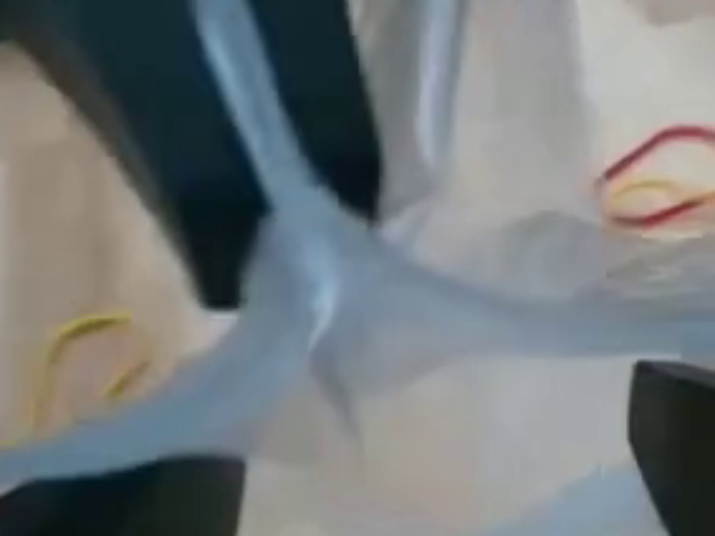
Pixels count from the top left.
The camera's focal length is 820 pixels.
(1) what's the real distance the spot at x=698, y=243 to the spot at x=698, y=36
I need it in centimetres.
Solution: Looks like 13.2 centimeters.
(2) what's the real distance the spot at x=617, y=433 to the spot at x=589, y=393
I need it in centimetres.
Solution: Looks like 1.5 centimeters.
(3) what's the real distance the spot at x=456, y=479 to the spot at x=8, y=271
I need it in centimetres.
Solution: Looks like 18.3 centimeters.
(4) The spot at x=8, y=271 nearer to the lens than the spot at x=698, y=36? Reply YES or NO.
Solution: YES
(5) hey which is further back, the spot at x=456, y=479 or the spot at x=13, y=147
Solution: the spot at x=13, y=147
